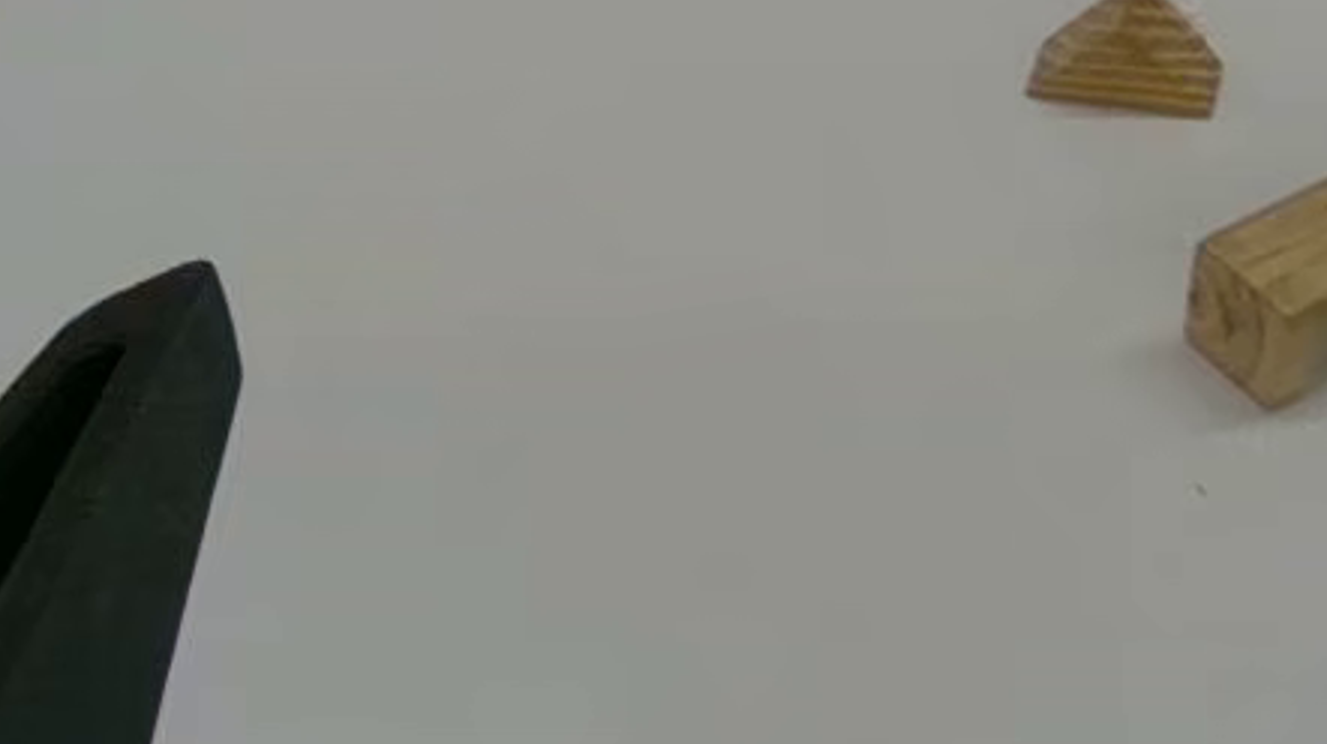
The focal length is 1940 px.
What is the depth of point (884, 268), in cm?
45.4
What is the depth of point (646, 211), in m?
0.472
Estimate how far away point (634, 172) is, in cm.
48.4
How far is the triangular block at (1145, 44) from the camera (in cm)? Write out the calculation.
Physical span ≈ 4.2 cm
Endpoints: (1052, 33), (1216, 54)
Apparent span = √((1216 - 1052)² + (54 - 33)²) = 165 px
Distance = focal length × physical span / apparent span = 1940 × 4.2 / 165 = 49.4 cm
